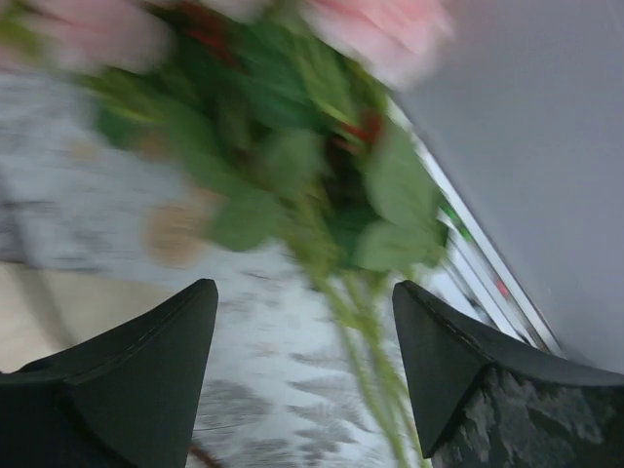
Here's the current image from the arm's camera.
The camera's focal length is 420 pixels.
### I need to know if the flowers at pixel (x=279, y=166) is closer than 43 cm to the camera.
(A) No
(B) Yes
(B) Yes

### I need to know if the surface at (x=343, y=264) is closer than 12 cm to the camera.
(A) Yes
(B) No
(B) No

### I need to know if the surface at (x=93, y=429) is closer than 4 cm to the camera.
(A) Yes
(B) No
(B) No

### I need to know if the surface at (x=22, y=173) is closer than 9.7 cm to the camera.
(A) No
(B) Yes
(A) No

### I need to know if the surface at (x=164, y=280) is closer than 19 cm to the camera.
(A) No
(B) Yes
(A) No

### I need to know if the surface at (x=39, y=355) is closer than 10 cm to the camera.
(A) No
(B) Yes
(A) No

